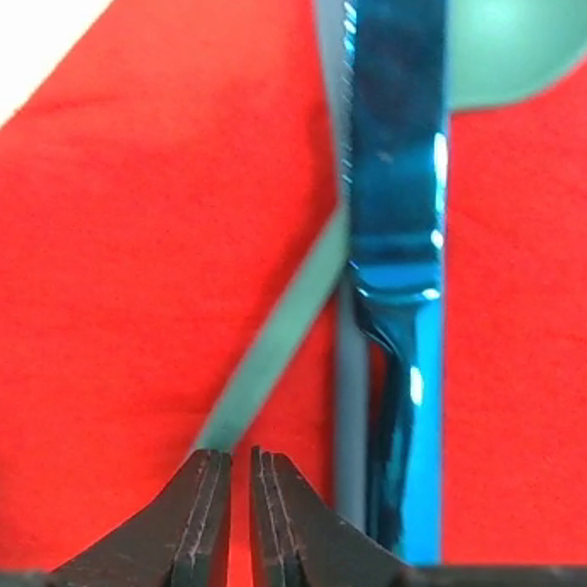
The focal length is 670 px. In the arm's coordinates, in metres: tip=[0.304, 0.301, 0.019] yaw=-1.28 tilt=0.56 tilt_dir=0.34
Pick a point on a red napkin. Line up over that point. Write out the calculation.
Red napkin: pixel (43, 348)
Going straight down, the gripper lands at: (229, 443)
Gap right in the image: about -0.043 m
Gap up in the image: about 0.021 m
Image right, in the arm's axes = (cos(yaw), sin(yaw)) = (cos(-1.28), sin(-1.28)) = (0.287, -0.958)
Image up, in the arm's axes = (-sin(yaw), cos(yaw)) = (0.958, 0.287)
Move = gap right * image right + gap up * image up = -0.043 * (0.287, -0.958) + 0.021 * (0.958, 0.287) = (0.008, 0.047) m
Goal = tip + move = (0.304, 0.301) + (0.008, 0.047) = (0.312, 0.348) m
Length of the move = sqrt(0.008^2 + 0.047^2) = 0.048 m
Lined up already (within 0.02 m)? 0.048 >= 0.02, so no
